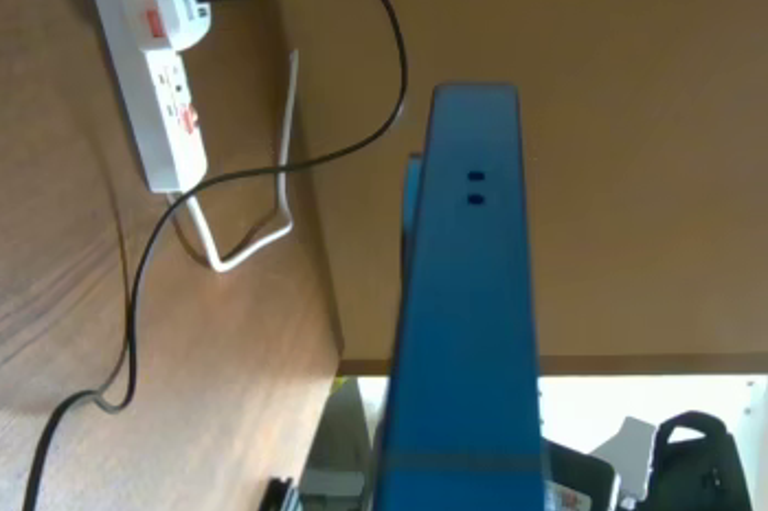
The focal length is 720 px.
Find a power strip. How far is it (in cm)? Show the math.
Location: (178, 156)
Endpoints: (107, 47), (206, 19)
Size in pixels = sqrt((206 - 107)^2 + (47 - 19)^2) = 103 px
Real size ≈ 6.8 cm
Depth = focal length * real size / size in pixels = 720 * 6.8 / 103 = 47.5 cm
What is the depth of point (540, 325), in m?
1.009
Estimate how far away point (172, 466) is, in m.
0.533
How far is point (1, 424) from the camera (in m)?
0.359
